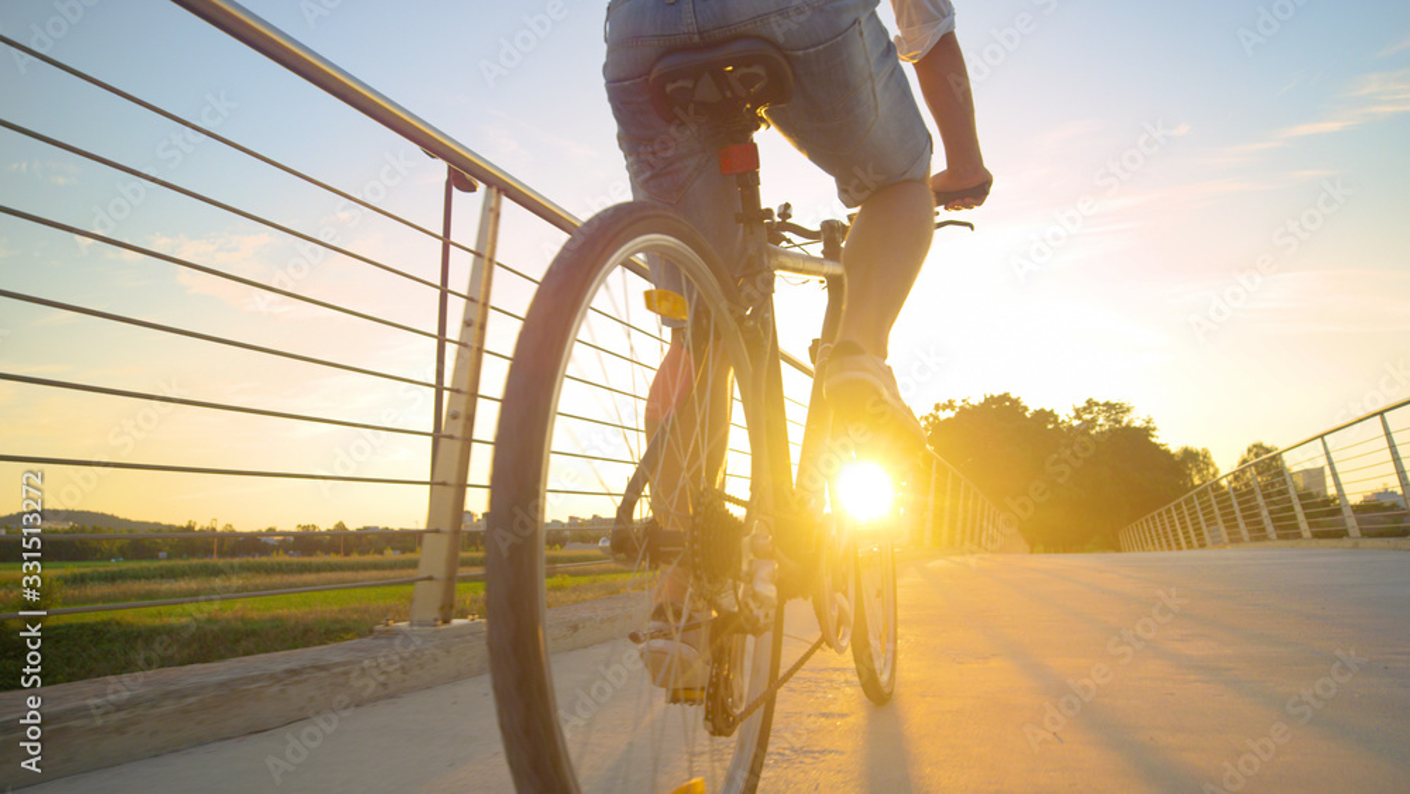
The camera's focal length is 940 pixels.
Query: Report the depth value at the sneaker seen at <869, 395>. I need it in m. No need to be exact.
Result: 1.36 m.
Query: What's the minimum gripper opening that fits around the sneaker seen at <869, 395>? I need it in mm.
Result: 101 mm.
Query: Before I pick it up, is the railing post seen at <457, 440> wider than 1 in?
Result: Yes.
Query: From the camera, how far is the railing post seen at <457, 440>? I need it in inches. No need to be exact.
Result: 85 in.
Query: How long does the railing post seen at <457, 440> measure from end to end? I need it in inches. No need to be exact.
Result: 40 in.
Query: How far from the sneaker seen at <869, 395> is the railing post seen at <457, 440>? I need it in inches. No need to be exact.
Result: 45 in.
